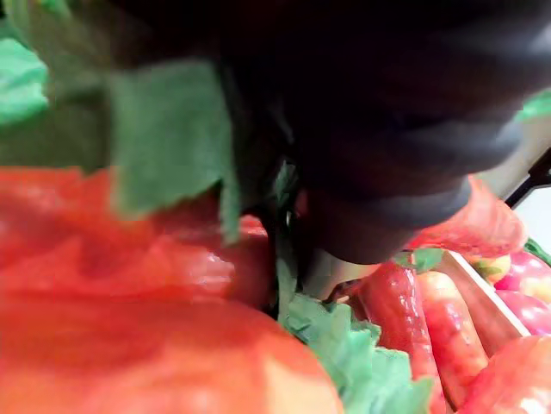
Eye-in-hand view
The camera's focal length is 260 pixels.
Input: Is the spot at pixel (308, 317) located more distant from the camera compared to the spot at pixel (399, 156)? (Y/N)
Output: Y
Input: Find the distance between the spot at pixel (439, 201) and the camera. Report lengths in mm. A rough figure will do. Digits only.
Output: 61
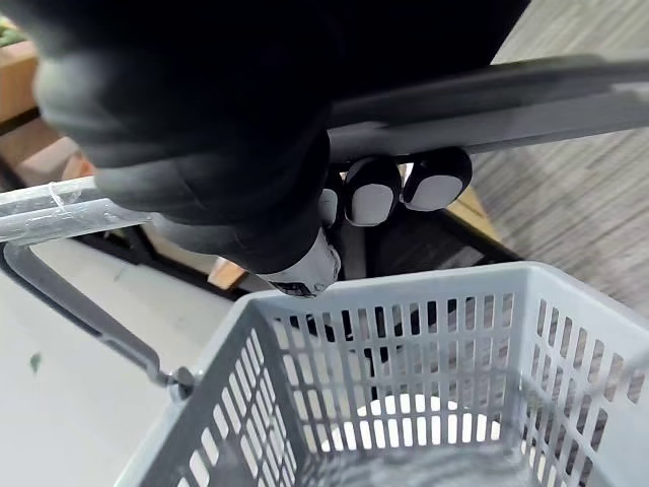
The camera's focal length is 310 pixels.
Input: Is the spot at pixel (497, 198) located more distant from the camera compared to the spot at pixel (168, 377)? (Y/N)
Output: Y
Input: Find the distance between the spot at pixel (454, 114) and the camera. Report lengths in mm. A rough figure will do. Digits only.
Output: 98
